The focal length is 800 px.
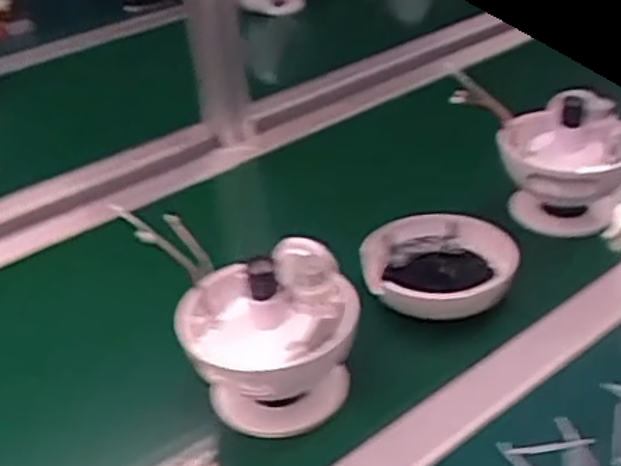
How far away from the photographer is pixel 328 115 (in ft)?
3.462

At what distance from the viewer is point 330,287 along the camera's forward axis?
56.4 centimetres

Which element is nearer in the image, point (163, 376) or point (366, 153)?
point (163, 376)

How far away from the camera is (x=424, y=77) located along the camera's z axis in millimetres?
1191

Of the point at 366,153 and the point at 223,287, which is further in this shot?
the point at 366,153

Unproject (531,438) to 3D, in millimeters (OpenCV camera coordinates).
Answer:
(147, 136, 534)

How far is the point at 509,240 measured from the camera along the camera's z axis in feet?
2.221

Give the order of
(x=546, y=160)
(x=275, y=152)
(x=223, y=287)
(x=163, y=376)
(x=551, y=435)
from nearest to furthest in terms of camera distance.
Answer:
(x=551, y=435)
(x=223, y=287)
(x=163, y=376)
(x=546, y=160)
(x=275, y=152)

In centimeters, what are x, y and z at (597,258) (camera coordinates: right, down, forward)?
(26.8, 2.4, 75.1)

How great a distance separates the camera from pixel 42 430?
2.268 feet

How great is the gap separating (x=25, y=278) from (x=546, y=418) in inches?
15.75

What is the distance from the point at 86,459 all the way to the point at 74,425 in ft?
0.141

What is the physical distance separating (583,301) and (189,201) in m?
0.469

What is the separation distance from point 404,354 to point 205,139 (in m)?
0.465

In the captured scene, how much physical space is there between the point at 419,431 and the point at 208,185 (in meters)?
0.479

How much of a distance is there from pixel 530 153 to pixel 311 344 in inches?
13.11

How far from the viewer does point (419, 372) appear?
2.229ft

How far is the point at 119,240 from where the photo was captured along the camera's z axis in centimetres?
57.2

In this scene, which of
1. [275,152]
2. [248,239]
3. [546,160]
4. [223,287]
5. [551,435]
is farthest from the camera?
[248,239]

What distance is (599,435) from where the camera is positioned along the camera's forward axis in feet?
1.751

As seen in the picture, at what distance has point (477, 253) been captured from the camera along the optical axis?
28.11 inches

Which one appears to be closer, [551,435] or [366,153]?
[551,435]

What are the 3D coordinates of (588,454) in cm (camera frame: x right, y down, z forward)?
(18.0, 14.4, 52.3)
